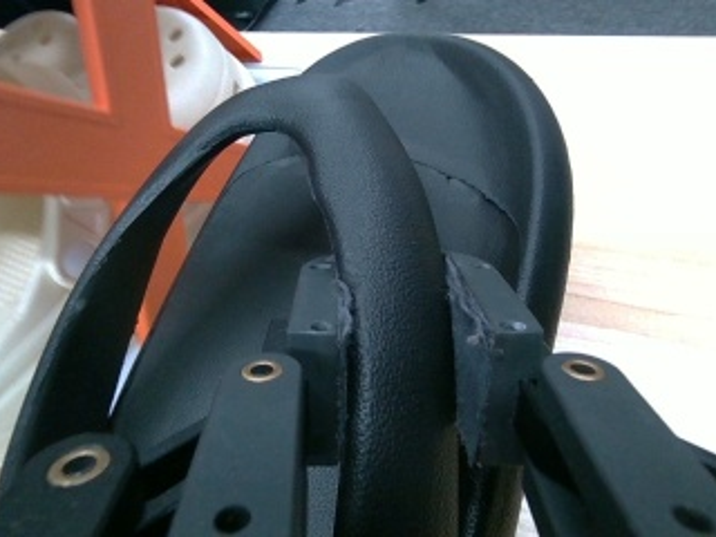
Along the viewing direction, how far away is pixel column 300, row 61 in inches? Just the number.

13.3

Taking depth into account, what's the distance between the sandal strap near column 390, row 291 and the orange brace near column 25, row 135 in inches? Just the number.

5.4

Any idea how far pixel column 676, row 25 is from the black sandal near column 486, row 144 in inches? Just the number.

52.8

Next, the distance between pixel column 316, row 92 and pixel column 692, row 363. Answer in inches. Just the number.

7.0

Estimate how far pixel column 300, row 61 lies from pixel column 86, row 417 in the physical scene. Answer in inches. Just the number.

10.5

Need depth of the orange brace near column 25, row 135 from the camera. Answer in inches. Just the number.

6.0

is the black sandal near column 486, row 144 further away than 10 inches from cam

no

